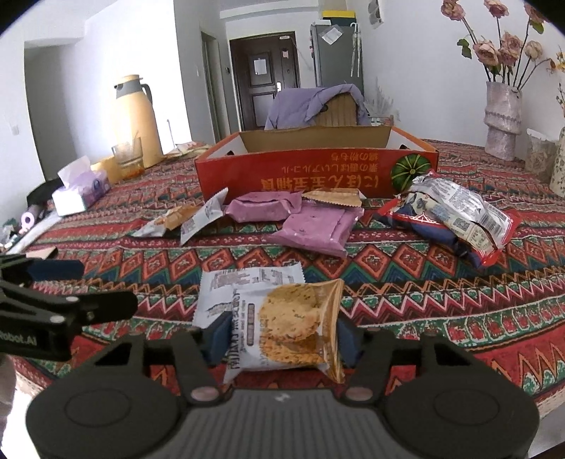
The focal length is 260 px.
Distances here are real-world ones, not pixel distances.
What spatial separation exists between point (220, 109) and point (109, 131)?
1.810 meters

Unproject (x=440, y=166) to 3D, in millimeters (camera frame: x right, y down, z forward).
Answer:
(325, -185, 452)

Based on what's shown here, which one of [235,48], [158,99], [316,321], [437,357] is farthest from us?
[235,48]

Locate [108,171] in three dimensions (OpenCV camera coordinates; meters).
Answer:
(-0.480, -0.230, 0.577)

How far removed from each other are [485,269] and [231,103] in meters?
4.651

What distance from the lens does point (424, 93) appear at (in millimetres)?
1194

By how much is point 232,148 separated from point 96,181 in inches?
13.83

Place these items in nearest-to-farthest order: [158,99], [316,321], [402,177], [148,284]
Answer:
[316,321] → [148,284] → [402,177] → [158,99]

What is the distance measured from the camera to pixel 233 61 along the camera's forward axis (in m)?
3.711

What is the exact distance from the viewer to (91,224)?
378mm

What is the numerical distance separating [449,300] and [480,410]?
0.158 metres

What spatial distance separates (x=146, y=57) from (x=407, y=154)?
3.137 m

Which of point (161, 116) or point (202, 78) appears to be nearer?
point (161, 116)

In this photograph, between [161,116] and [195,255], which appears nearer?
[195,255]

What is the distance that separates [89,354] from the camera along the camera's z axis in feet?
0.514

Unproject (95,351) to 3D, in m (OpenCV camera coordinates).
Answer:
(-0.150, 0.077, 0.159)

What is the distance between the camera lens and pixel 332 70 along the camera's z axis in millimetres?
2481

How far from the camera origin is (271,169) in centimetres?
32.1

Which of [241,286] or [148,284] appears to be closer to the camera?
[241,286]

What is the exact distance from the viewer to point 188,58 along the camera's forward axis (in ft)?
7.403

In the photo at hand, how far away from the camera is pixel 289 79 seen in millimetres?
3911

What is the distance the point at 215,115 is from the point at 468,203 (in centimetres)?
388.9

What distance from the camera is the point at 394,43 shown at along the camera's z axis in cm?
136.2
